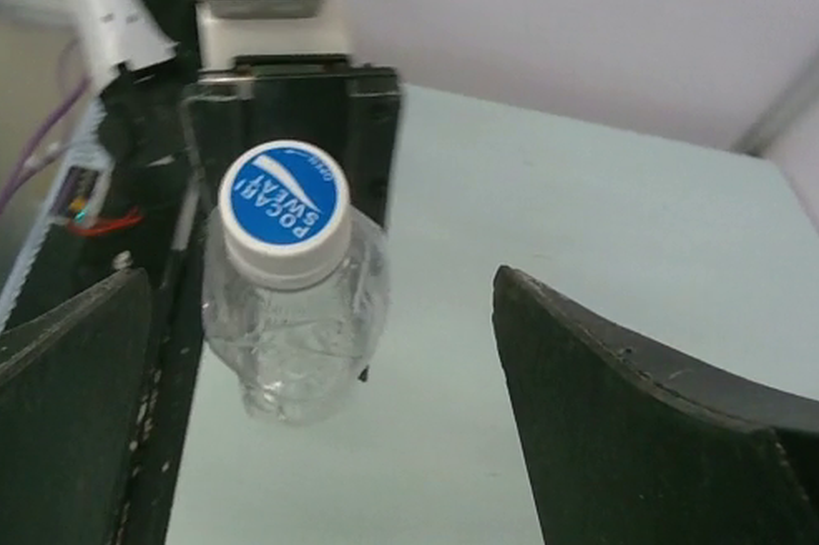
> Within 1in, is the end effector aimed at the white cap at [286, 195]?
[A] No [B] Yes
[B]
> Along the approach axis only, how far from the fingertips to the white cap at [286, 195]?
0.014m
